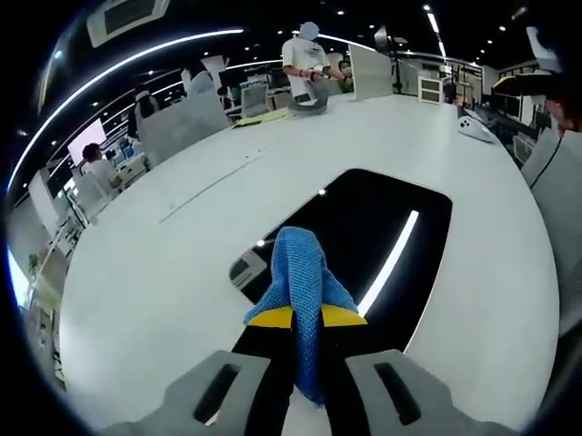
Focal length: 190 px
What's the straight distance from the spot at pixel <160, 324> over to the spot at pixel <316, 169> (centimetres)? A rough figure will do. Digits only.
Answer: 30
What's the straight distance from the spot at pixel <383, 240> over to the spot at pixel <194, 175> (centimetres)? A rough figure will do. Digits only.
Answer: 43
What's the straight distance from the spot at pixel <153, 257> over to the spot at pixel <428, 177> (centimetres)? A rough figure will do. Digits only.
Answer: 42
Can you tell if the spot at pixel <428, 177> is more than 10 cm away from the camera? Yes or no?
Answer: yes
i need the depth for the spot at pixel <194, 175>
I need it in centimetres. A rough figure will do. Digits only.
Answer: 40
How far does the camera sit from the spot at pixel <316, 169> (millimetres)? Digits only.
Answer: 299
